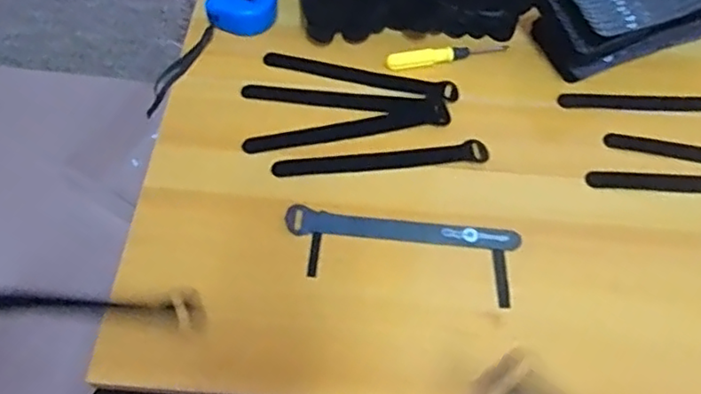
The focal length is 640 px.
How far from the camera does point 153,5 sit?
1.34 meters

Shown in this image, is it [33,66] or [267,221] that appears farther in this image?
[33,66]

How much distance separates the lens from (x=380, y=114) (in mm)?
602

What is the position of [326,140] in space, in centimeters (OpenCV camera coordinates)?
(-2.3, -5.4, 59.7)

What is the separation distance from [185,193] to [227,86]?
0.13 meters

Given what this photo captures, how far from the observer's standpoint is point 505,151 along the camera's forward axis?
0.59 m

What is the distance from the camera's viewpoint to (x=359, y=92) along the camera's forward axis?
62.3 centimetres

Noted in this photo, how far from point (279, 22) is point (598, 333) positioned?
430 mm

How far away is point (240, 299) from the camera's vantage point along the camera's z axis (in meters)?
0.51

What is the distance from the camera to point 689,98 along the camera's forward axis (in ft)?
2.08

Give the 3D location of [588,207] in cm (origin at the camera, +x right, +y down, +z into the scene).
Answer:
(21.1, 0.8, 56.7)

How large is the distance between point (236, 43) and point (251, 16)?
3.3 cm

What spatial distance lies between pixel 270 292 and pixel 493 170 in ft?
0.75

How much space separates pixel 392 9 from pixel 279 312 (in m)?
0.32

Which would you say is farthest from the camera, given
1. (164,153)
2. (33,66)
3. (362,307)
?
(33,66)

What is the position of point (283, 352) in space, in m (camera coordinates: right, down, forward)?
(-0.052, 0.119, 0.499)

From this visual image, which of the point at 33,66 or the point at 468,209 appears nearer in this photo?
the point at 468,209

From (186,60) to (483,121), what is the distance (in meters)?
0.30

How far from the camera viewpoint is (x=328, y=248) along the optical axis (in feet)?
1.76

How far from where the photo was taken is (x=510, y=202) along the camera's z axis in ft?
1.85

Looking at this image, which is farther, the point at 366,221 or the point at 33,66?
the point at 33,66

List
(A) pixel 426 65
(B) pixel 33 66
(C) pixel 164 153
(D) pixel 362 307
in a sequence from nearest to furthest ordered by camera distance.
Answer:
(D) pixel 362 307 < (C) pixel 164 153 < (A) pixel 426 65 < (B) pixel 33 66

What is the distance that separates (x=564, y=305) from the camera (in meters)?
0.53
